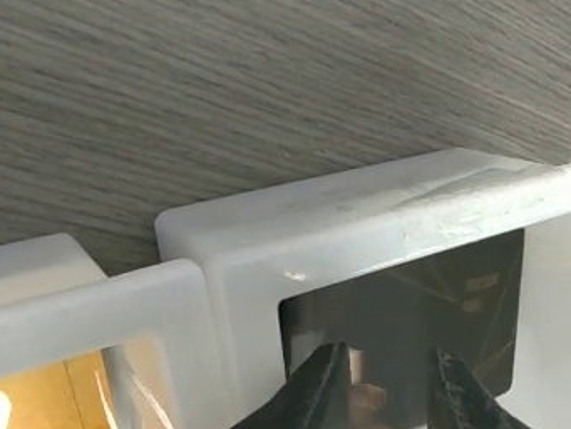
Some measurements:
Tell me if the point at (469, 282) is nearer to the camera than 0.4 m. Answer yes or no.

Yes

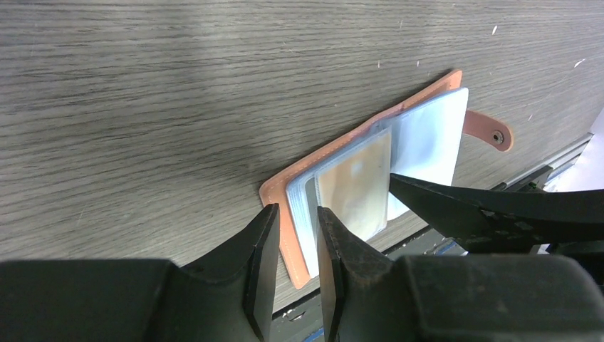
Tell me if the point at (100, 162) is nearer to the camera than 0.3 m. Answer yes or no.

Yes

